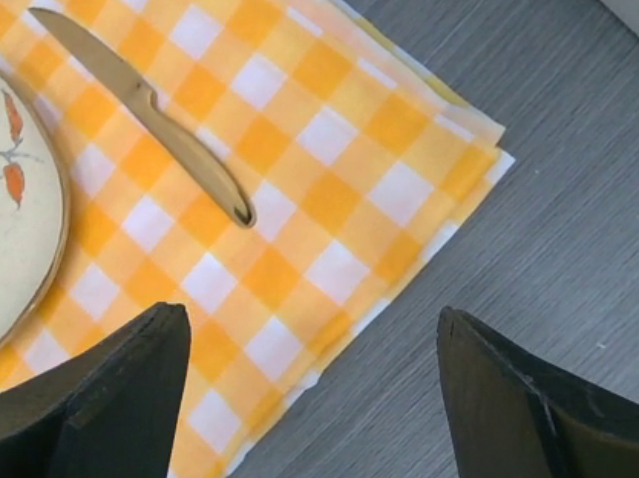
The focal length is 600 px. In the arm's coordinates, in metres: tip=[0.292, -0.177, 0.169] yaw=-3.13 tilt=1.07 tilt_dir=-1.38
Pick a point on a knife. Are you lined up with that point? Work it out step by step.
Knife: pixel (131, 88)
Where the gripper would land if it went straight down: (409, 331)
Error right in the picture ≈ -0.159 m
Error up in the picture ≈ 0.142 m
Picture right, in the arm's axes = (cos(yaw), sin(yaw)) = (cos(-3.13), sin(-3.13)) = (-1.000, -0.012)
Picture up, in the arm's axes = (-sin(yaw), cos(yaw)) = (0.012, -1.000)
Move = error right · picture right + error up · picture up = -0.159 · (-1.000, -0.012) + 0.142 · (0.012, -1.000) = (0.161, -0.140) m
New position = tip + move = (0.292, -0.177) + (0.161, -0.140) = (0.453, -0.317) m
Distance to move = √(0.161² + (-0.140)²) = 0.213 m
Lined up (within 0.02 m)? 0.213 ≥ 0.02, so no
